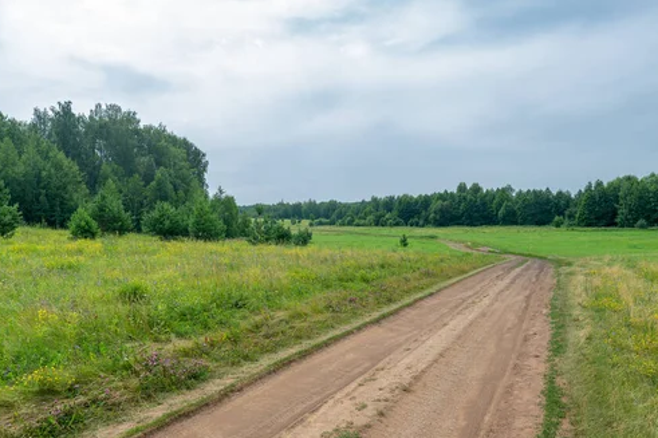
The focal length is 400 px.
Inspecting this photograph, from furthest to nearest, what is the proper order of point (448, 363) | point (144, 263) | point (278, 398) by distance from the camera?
point (144, 263)
point (448, 363)
point (278, 398)

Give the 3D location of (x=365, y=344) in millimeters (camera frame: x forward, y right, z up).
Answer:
(9509, 841, -2998)

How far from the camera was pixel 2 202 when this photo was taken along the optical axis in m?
27.5

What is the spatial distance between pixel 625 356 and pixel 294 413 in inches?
261

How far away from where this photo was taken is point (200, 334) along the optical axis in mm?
8866

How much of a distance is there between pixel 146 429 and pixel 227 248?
21.3 m

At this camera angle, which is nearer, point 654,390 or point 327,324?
point 654,390

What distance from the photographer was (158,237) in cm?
3787

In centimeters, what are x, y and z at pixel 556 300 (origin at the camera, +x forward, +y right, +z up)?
(1649, 903, -329)

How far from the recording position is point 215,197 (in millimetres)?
76859

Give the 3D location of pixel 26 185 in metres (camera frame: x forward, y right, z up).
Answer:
(57.59, -44.90, 4.91)

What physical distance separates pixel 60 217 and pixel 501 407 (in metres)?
68.8

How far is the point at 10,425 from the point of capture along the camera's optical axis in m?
4.83

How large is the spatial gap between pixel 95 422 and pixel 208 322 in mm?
4218

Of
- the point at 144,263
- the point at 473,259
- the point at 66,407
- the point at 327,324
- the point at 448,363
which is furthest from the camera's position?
the point at 473,259

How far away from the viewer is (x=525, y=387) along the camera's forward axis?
7234 mm

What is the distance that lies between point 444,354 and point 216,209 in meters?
61.7

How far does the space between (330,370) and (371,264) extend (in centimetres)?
1319

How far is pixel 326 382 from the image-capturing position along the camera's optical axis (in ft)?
23.4

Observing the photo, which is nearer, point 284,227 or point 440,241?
point 284,227

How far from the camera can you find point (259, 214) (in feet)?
157

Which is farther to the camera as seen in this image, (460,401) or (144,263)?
(144,263)

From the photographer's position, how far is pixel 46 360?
22.0 ft
